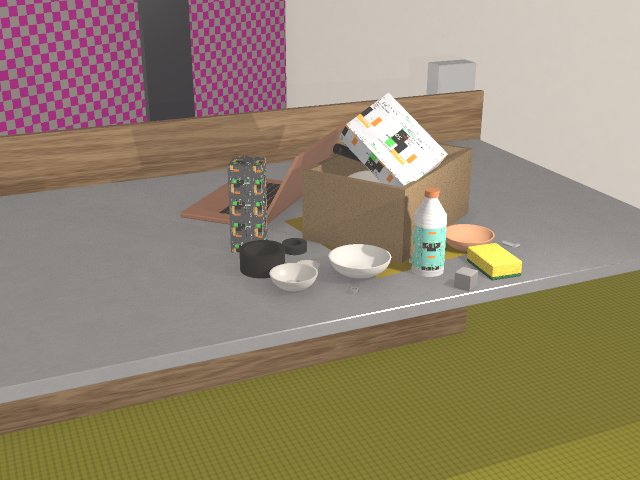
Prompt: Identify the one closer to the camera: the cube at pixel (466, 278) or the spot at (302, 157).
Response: cube at pixel (466, 278)

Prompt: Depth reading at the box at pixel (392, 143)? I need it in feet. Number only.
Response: 6.0

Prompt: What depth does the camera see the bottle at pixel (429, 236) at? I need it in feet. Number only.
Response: 5.6

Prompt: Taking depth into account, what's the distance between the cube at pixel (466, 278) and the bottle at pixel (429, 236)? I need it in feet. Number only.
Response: 0.4

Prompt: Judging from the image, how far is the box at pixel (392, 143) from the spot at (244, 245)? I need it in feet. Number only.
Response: 1.3

